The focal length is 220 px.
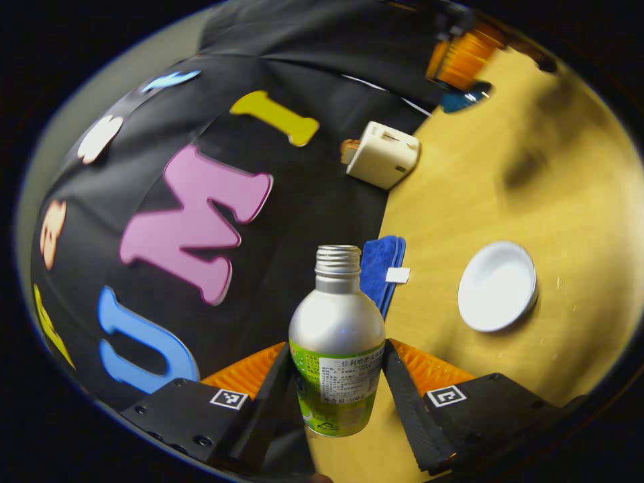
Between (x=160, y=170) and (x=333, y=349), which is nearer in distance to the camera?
(x=333, y=349)

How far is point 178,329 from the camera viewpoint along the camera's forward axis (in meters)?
0.403

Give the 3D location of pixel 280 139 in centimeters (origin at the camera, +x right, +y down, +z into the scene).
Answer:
(-13.2, -35.8, 58.7)

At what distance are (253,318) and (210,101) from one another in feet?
2.744

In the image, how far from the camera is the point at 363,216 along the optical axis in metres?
0.609

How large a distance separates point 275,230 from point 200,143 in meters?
0.410

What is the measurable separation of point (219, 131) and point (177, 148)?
0.491ft

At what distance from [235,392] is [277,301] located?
44.2 cm

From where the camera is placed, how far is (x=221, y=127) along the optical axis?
551 mm

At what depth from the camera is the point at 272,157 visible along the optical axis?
0.571 m

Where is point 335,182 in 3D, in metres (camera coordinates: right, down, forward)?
(0.039, -0.195, 0.605)

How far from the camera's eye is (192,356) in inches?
15.52

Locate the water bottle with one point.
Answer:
(336, 335)

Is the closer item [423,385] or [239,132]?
[423,385]

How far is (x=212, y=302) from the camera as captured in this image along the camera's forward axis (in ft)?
1.463

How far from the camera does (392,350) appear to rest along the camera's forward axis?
11.4 centimetres

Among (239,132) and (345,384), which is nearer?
(345,384)

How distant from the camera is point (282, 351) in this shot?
11.9 centimetres
